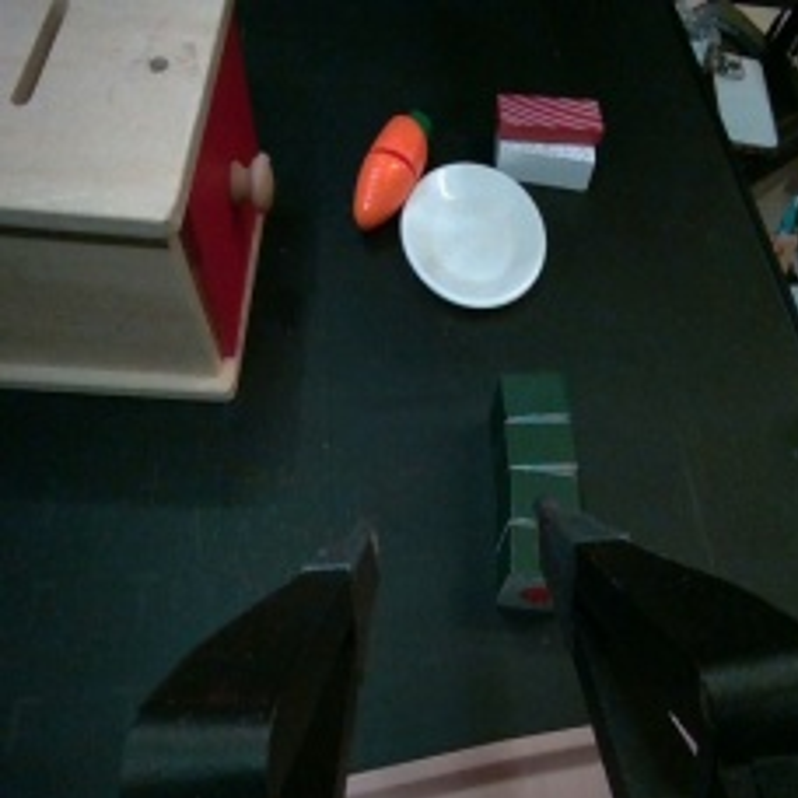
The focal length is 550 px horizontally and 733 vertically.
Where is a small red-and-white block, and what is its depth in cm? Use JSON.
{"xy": [547, 141], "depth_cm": 42.9}
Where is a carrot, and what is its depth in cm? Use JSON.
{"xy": [393, 166], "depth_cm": 39.5}
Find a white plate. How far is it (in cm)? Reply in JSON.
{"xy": [470, 236], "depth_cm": 40.3}
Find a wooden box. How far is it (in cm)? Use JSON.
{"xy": [138, 187], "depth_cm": 24.1}
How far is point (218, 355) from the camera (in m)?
0.32
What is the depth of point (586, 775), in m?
0.26
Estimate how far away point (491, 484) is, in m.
0.33
